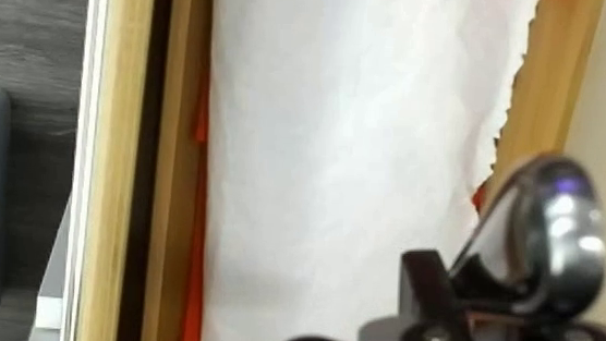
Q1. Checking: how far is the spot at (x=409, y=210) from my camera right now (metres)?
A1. Approximately 0.366 metres.

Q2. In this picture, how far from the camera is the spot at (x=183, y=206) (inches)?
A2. Approximately 13.4 inches.

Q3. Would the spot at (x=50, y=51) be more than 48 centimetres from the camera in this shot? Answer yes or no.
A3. Yes.

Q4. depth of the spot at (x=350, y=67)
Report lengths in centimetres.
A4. Approximately 34.1 centimetres.

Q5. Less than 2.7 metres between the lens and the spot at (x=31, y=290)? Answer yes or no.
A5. Yes.

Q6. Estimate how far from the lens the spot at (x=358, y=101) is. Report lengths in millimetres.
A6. Approximately 346 millimetres.

